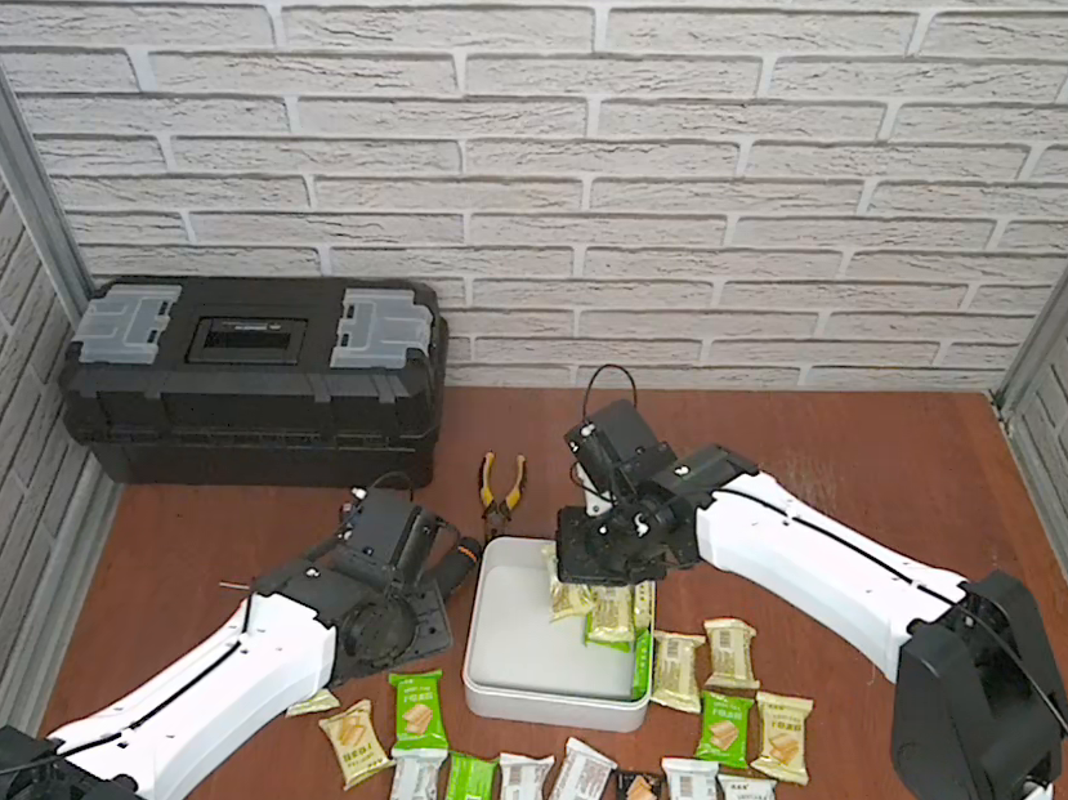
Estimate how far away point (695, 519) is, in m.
0.663
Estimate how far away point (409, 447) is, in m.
1.033
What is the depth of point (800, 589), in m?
0.609
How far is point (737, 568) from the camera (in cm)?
65.6
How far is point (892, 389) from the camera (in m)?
1.258
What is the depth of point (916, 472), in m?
1.153
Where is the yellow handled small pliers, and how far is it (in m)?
(495, 521), 1.092 m
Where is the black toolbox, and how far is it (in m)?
(296, 383), 1.007 m
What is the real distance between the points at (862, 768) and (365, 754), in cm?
48.5
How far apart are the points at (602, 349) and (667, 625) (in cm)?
39.2
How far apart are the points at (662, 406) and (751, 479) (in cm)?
56.4
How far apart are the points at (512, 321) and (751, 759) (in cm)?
59.6
